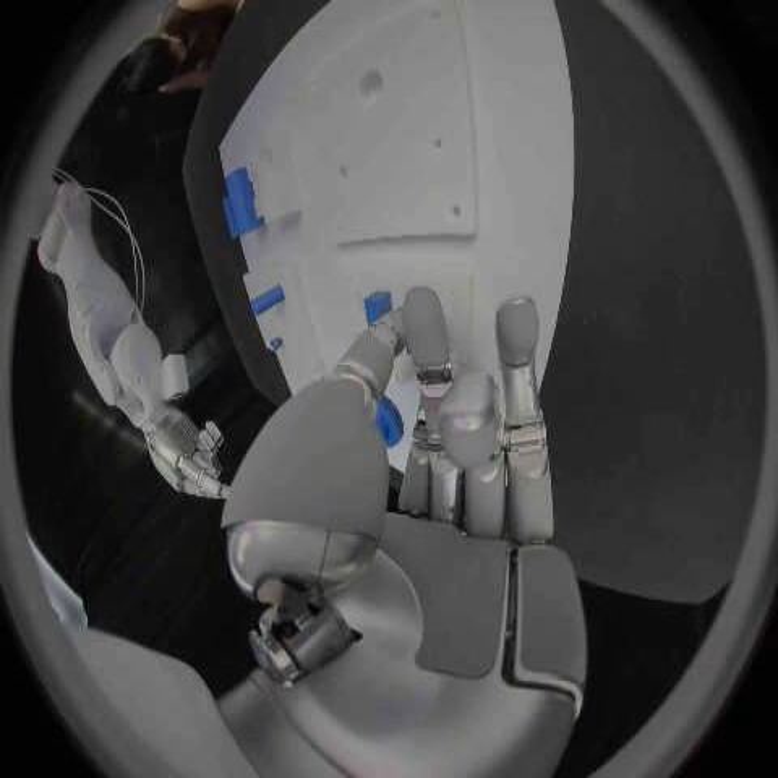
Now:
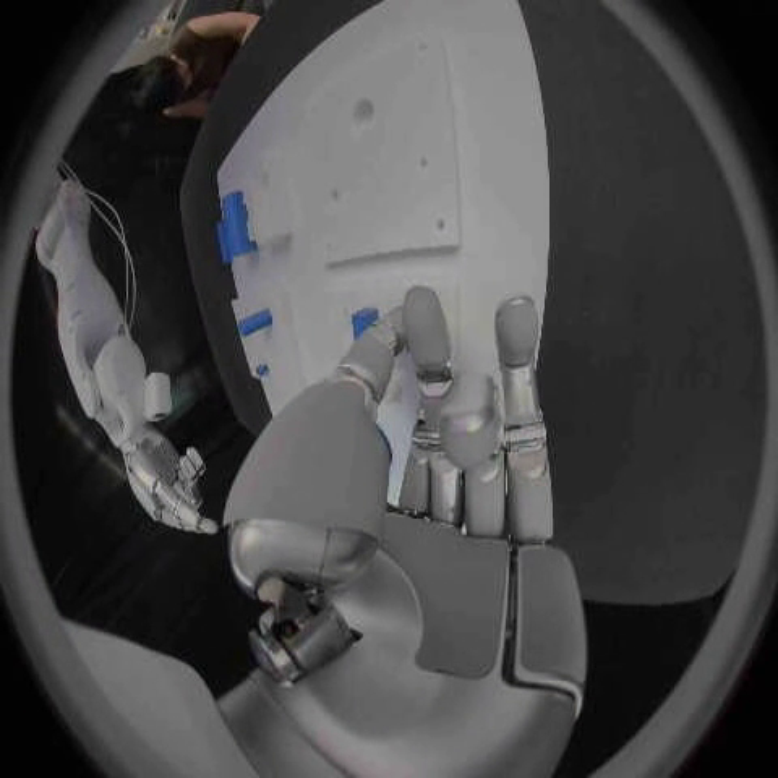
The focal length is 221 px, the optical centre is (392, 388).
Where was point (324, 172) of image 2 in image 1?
[332, 149]
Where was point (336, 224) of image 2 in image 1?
[345, 204]
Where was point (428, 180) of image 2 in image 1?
[443, 163]
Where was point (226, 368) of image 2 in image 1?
[240, 338]
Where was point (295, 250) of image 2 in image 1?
[305, 228]
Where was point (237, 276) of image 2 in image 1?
[247, 251]
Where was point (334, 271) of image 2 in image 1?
[345, 251]
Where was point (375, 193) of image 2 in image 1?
[385, 174]
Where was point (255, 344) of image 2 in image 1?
[268, 319]
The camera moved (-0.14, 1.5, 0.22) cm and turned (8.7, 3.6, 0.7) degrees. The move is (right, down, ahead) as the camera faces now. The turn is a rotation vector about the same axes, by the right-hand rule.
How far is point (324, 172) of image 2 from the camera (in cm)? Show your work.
Same point in image 1: (332, 149)
Lens distortion: too large to triangulate
Depth ≈ 13.4 cm
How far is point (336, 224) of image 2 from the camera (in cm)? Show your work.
Same point in image 1: (345, 204)
Lens distortion: too large to triangulate
Depth ≈ 14.6 cm
